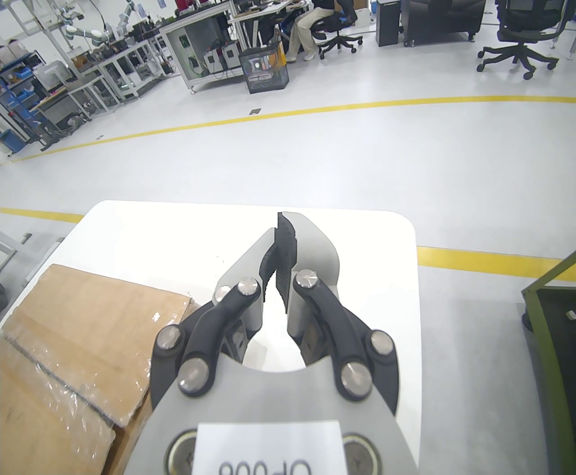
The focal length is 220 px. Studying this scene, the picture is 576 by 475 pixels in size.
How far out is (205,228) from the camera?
477 millimetres

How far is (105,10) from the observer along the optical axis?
339.3cm

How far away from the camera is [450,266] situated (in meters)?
0.831

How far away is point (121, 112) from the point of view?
3.130 meters

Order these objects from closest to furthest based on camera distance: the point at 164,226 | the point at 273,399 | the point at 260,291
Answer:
1. the point at 273,399
2. the point at 260,291
3. the point at 164,226

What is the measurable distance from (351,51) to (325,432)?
3327mm

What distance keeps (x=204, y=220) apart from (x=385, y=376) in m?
0.481

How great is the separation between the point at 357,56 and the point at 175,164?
7.678 ft

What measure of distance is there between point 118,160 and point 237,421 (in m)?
2.768

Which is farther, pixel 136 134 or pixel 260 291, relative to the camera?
pixel 136 134

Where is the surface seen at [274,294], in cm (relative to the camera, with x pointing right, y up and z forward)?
(-1.1, -10.8, 35.5)

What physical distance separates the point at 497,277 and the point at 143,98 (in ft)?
14.657

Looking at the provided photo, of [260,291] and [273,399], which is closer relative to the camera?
[273,399]

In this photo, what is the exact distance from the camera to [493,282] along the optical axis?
0.757 metres

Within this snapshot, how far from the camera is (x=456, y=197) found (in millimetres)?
996

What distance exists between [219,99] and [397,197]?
2316 mm

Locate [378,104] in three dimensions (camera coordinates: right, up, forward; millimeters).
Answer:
(770, 975, 1642)

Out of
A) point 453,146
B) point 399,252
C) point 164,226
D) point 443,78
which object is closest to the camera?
point 399,252

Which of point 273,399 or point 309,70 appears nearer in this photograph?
point 273,399

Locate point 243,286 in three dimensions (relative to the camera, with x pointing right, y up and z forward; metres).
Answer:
(-0.014, -0.022, 0.084)

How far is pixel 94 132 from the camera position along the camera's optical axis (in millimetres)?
2887

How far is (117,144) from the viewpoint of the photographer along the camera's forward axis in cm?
238.8

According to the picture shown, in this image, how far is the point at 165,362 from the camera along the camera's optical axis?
6.3 cm
